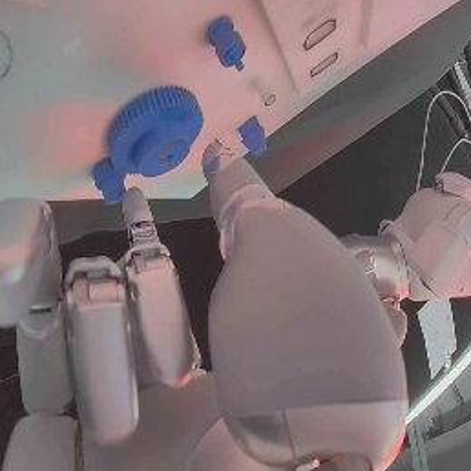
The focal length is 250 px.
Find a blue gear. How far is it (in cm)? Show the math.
Pixel: (154, 132)
Endpoints: (110, 155), (200, 110)
Size in the image = √((200 − 110)² + (155 − 110)²) = 101 px
Actual size ≈ 5.6 cm
Distance from the camera = focal length × actual size / size in the image = 250 × 5.6 / 101 = 13.9 cm
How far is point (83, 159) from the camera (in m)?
0.14
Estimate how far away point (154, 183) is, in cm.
23.5
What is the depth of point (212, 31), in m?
0.10
